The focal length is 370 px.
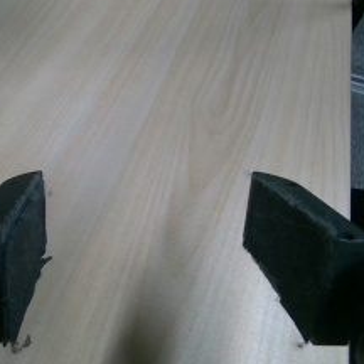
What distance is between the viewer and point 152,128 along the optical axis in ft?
0.635

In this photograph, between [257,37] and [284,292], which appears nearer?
[284,292]

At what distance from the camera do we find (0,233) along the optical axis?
0.066 metres

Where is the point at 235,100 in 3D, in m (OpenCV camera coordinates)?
(0.029, -0.047, 0.217)

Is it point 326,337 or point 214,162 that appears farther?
point 214,162

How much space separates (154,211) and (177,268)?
0.092 feet

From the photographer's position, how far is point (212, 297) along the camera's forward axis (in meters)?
0.149

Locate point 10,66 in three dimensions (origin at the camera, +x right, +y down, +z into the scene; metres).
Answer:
(-0.101, -0.069, 0.202)

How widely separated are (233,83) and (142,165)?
0.278 feet

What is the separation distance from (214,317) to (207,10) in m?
0.213

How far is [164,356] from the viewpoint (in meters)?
0.133

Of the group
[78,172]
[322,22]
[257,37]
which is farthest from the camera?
[322,22]

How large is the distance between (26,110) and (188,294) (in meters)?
0.124

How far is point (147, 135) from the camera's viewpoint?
19.0 cm

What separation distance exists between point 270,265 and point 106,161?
104mm

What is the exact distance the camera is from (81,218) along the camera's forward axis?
0.513 feet

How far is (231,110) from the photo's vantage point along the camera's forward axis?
21.1cm

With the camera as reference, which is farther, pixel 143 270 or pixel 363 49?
pixel 363 49

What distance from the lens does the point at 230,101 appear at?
8.48 inches

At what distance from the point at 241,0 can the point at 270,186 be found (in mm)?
232

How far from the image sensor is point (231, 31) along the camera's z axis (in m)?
0.257

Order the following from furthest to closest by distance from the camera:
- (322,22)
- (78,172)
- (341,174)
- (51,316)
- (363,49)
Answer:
(363,49), (322,22), (341,174), (78,172), (51,316)

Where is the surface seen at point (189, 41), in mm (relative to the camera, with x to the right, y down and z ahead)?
(4, -92, 243)
